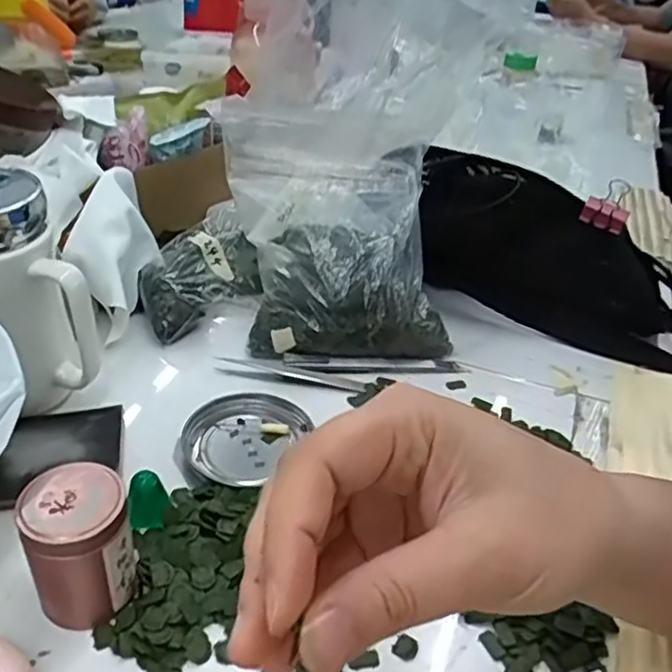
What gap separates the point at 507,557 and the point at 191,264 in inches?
14.72

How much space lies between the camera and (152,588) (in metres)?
0.313

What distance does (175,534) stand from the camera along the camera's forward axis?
0.334m

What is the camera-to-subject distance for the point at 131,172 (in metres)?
0.539

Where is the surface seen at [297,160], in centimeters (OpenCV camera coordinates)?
(-3.0, -13.5, 51.0)

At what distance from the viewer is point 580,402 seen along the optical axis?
0.468 metres

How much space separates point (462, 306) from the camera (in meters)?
0.560

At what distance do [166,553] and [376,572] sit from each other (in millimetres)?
187

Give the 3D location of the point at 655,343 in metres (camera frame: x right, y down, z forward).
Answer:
(0.248, 0.006, 0.520)

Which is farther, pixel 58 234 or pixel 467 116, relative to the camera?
pixel 467 116

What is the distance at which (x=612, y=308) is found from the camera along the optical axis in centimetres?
53.0

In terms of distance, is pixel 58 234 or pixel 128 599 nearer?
pixel 128 599

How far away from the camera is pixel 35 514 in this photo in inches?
10.84

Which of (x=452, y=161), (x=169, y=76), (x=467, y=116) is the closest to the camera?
(x=452, y=161)

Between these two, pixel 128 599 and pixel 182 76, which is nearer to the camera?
pixel 128 599

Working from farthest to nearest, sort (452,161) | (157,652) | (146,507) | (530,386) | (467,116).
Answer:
(467,116)
(452,161)
(530,386)
(146,507)
(157,652)

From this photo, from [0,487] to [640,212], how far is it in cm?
66.0

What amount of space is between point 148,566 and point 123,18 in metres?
2.202

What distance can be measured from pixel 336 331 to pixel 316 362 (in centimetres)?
2.6

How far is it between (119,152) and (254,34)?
12.04 inches

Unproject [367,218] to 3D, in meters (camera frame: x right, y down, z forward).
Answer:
(0.023, -0.087, 0.490)

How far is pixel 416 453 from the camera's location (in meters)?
0.192

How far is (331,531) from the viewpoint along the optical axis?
21.4 centimetres
